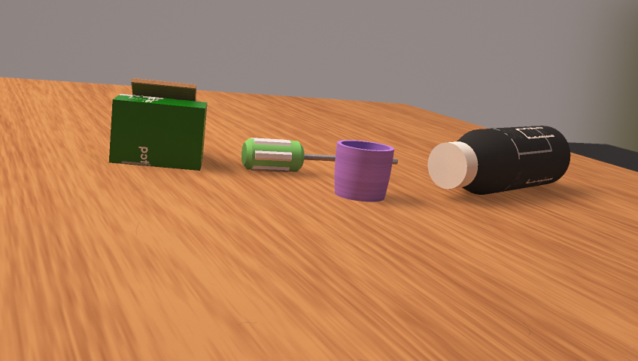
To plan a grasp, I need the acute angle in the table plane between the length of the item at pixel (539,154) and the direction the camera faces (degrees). approx. 41°
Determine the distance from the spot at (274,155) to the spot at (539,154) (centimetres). approx. 18.6 centimeters
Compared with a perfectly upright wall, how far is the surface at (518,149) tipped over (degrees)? approx. 32°
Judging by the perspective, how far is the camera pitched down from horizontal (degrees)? approx. 11°
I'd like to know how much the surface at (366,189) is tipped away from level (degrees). approx. 83°
